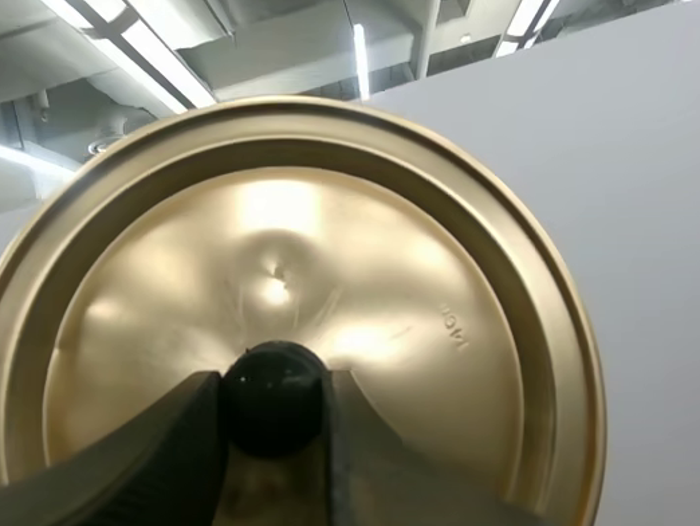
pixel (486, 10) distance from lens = 3.017 m
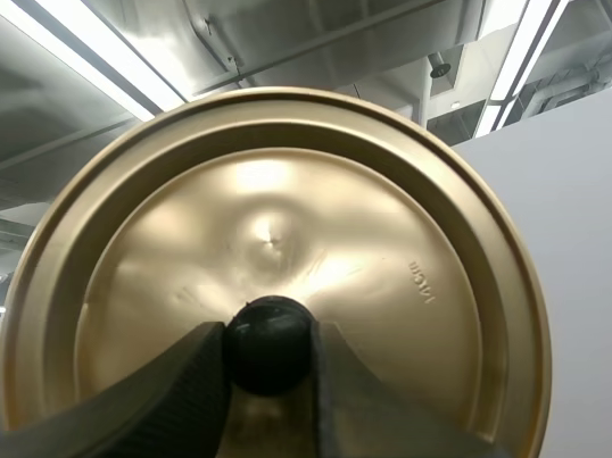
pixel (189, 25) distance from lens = 1.936 m
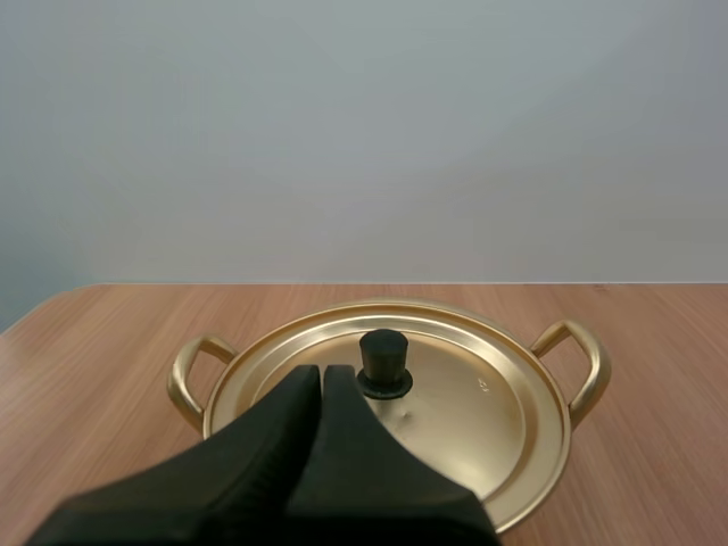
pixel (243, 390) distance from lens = 0.223 m
